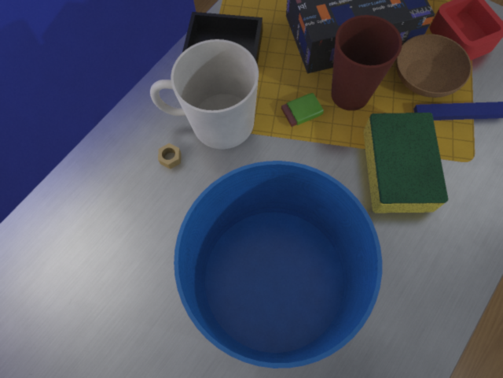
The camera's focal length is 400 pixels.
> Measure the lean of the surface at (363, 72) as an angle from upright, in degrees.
6
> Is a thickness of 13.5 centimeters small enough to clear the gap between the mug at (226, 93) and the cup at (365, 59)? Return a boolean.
false
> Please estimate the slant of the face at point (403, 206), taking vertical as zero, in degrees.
0
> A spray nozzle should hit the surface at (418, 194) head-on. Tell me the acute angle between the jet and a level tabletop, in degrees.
90
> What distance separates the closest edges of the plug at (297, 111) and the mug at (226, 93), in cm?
3.6
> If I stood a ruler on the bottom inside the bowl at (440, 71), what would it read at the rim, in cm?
2.6
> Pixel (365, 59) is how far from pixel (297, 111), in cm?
10.6
